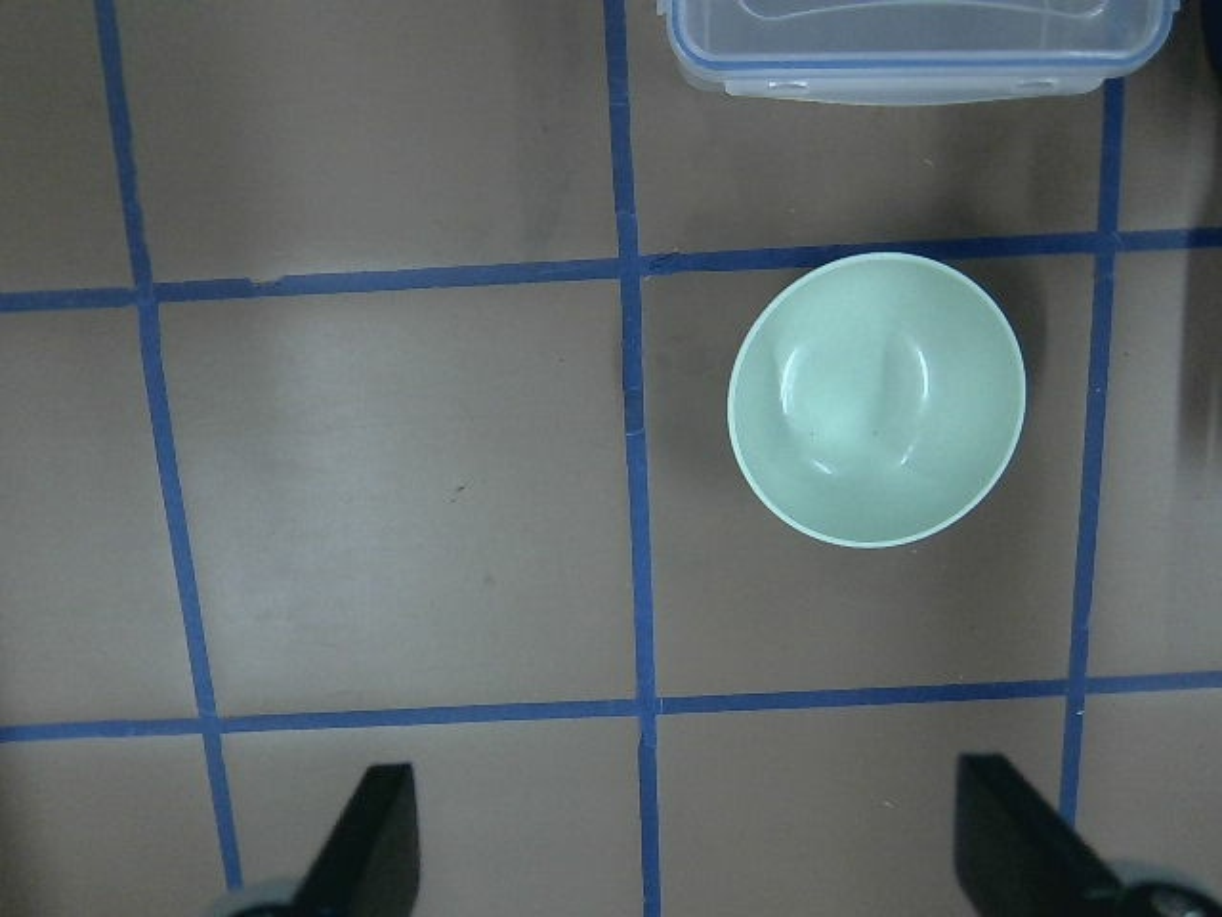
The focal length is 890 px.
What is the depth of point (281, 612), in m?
0.48
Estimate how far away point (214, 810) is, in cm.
50.8
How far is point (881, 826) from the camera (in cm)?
50.8
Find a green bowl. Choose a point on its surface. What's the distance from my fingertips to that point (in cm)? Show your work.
Where the fingertips would meet: at (680, 778), depth ≈ 16.0 cm
Green bowl: at (875, 409), depth ≈ 45.2 cm
Ahead = object depth - fingertip depth = 45.2 - 16.0 = 29.2 cm
Right of the fingertips ≈ 12.1 cm
Down from the fingertips ≈ -8.2 cm
Straight-line distance = √(ahead² + right² + down²) = √(29.2² + 12.1² + (-8.2)²) = 32.7 cm
